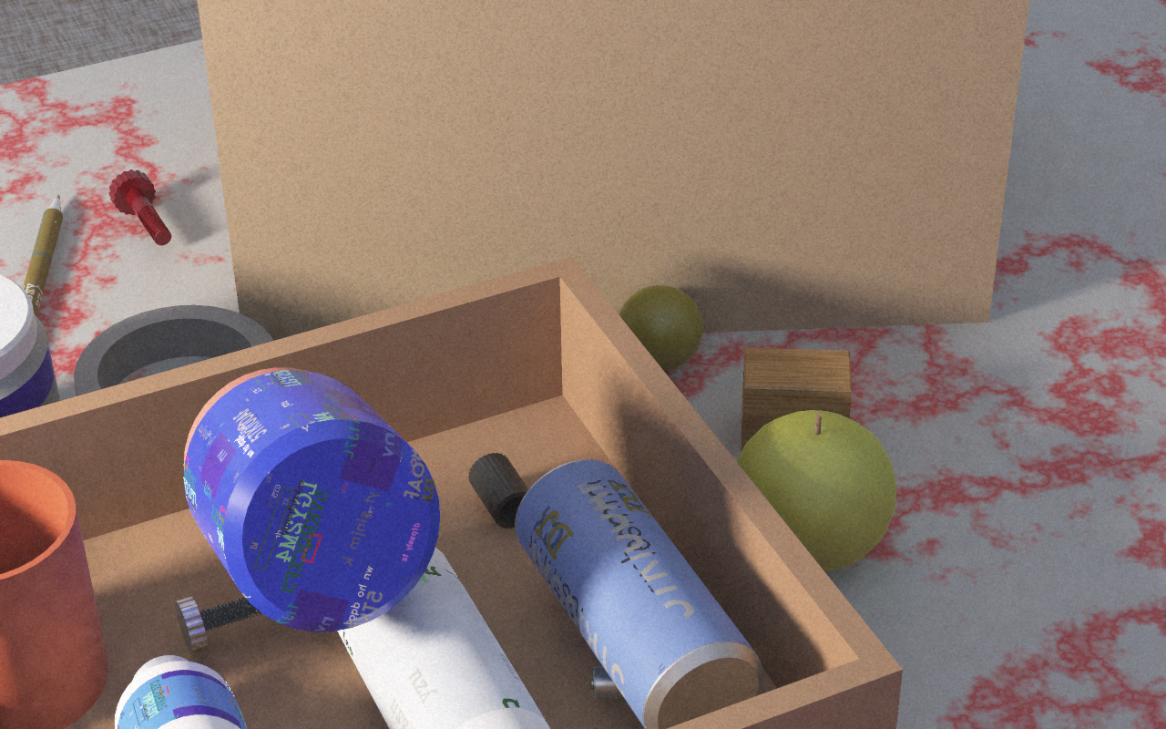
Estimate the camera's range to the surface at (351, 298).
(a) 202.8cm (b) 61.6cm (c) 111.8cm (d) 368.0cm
(c)
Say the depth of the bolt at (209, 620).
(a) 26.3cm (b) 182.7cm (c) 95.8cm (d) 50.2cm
(c)
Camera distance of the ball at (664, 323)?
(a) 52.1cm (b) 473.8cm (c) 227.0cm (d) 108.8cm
(d)
